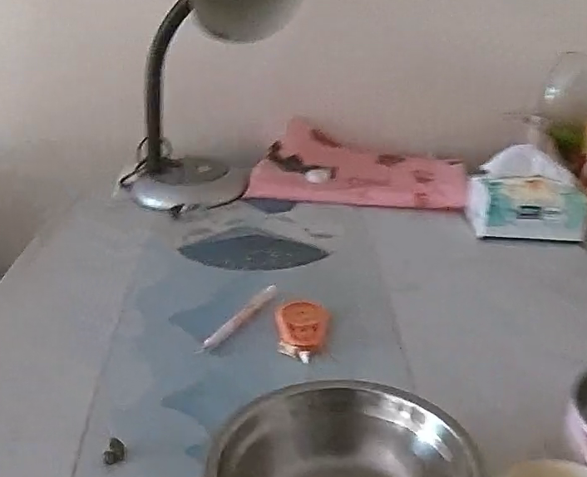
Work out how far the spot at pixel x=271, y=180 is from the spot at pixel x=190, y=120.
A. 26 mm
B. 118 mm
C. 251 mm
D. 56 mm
C
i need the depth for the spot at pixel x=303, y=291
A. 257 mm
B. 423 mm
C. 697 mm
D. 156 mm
C
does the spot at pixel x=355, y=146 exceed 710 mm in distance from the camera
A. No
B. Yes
B
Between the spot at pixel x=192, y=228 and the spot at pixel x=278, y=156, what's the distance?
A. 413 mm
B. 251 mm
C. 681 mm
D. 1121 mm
B
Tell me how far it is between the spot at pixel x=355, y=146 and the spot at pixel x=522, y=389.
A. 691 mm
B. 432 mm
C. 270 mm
A
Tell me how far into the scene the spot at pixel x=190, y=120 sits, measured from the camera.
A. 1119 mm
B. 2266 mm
A
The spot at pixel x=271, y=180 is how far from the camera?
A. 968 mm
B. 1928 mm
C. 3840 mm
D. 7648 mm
A
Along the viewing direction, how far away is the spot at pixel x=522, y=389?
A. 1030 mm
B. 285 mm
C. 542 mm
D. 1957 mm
C
